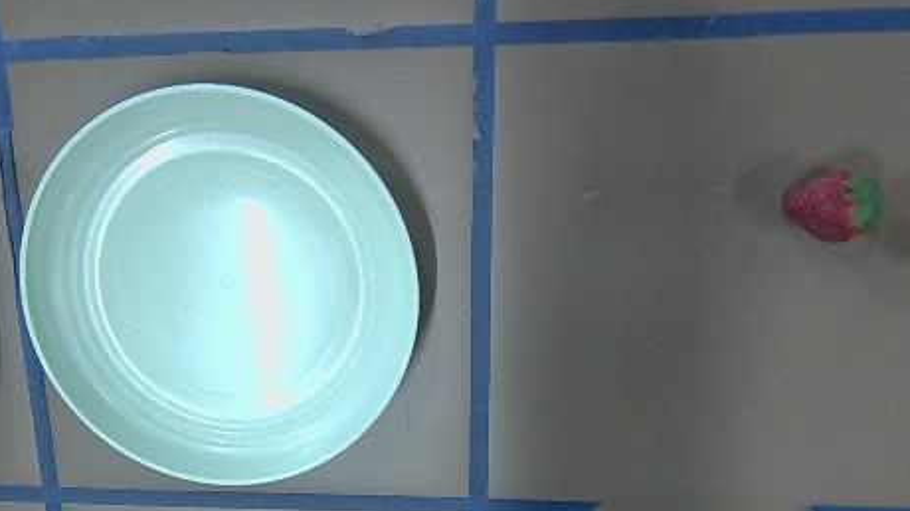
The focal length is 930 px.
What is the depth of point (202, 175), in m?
0.449
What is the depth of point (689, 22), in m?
0.411
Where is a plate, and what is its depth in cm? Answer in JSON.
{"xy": [218, 284], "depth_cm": 46.7}
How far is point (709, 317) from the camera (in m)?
0.450
